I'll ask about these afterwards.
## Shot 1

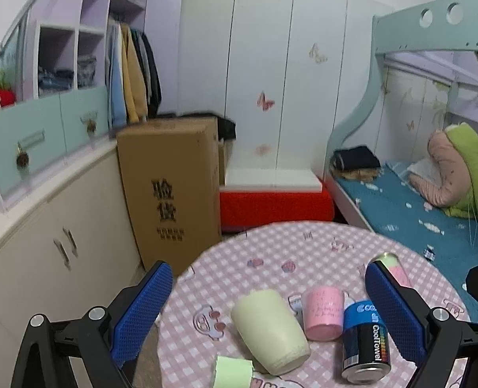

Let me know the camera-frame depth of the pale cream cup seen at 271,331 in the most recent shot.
approx. 26.1 cm
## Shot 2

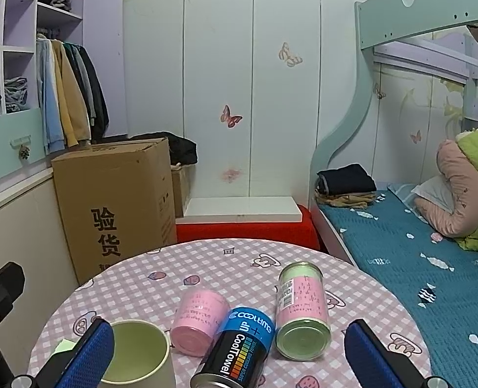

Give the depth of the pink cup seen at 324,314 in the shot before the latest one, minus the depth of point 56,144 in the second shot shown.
-89.5 cm
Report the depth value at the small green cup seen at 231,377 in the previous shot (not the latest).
approx. 21.5 cm
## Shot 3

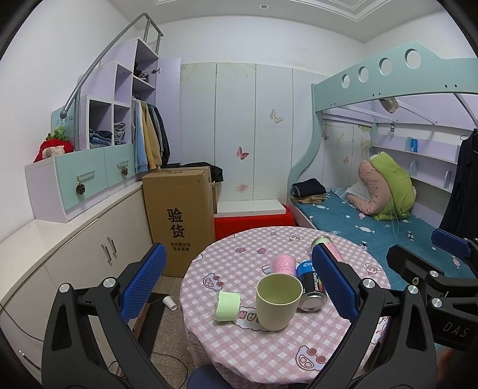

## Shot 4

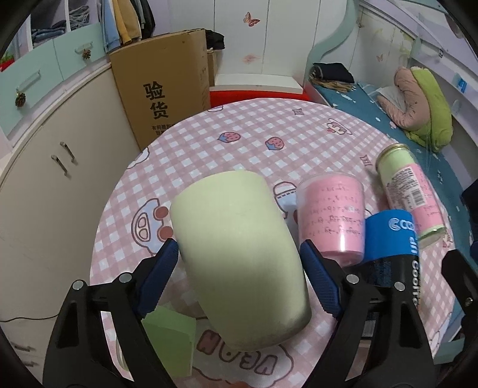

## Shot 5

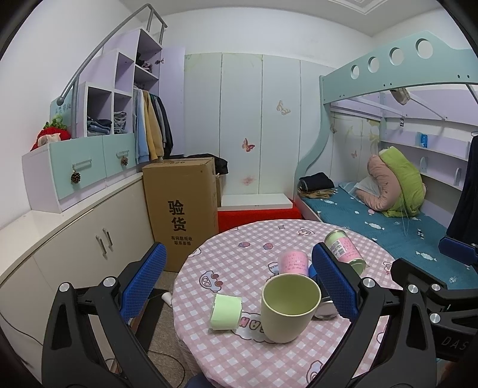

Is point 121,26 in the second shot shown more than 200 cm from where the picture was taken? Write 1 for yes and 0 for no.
0
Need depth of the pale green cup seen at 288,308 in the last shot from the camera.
approx. 24.6 cm
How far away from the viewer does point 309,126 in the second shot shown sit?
approx. 178.6 cm
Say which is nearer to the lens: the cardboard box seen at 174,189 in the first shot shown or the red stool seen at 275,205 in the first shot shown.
the cardboard box
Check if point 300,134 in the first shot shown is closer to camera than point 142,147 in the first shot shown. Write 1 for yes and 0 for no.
0
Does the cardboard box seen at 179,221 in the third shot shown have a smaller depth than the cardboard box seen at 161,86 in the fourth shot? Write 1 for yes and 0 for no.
0
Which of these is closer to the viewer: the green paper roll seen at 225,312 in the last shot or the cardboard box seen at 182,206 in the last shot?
the green paper roll
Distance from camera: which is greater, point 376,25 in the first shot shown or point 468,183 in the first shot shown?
point 376,25 in the first shot shown
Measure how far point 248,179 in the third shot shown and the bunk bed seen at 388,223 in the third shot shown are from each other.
approx. 144.5 cm
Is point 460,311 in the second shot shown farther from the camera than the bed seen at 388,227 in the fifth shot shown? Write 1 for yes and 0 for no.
0
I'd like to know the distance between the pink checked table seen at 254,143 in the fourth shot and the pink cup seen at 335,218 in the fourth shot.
approx. 16.6 cm
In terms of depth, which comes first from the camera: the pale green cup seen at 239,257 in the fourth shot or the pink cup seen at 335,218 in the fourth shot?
the pale green cup
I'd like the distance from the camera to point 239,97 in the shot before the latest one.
approx. 113.4 cm
